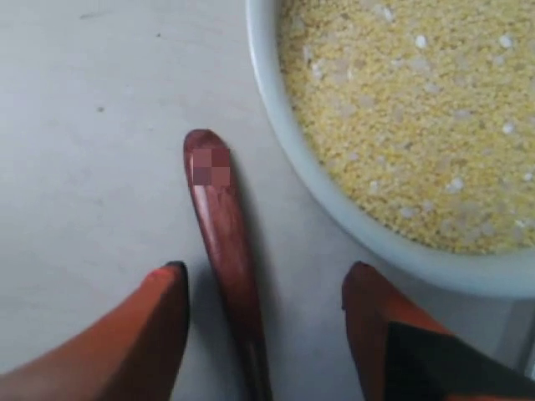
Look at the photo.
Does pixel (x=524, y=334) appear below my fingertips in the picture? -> Yes.
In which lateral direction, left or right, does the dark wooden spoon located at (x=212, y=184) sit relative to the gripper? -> For the dark wooden spoon located at (x=212, y=184), it's left.
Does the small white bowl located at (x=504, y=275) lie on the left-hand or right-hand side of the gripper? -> right
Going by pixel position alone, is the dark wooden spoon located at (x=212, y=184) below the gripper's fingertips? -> No.
